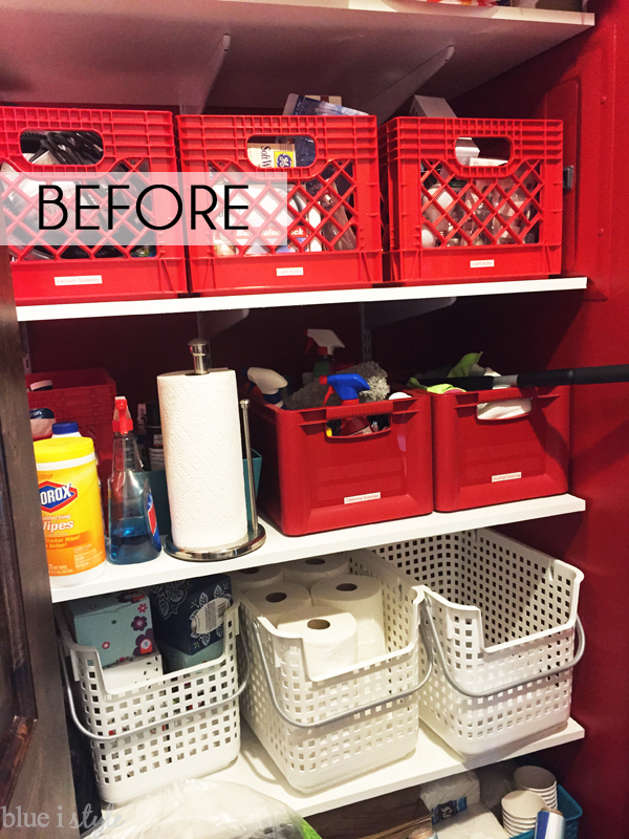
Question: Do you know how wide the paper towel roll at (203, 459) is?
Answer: 12 centimetres wide.

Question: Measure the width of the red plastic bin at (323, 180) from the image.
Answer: About 33 centimetres.

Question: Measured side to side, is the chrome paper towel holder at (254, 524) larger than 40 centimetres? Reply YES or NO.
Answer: NO.

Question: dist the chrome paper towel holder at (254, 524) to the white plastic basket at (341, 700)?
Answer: They're about 32 centimetres apart.

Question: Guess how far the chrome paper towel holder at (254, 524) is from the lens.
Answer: Close to 148 centimetres.

